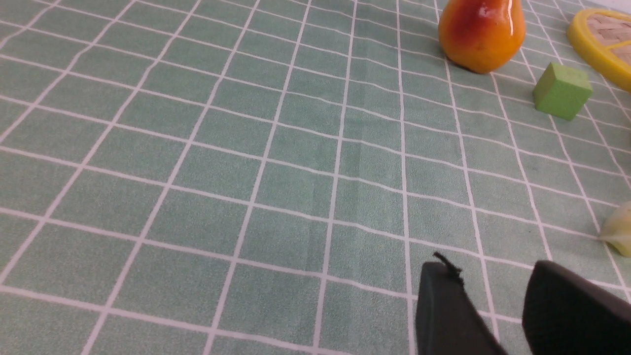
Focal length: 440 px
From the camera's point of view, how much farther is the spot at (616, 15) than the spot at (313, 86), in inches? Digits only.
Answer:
8.5
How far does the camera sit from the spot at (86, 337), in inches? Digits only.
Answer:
7.4
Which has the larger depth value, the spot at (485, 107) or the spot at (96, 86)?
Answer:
spot at (485, 107)
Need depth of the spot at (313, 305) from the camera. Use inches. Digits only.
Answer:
8.8
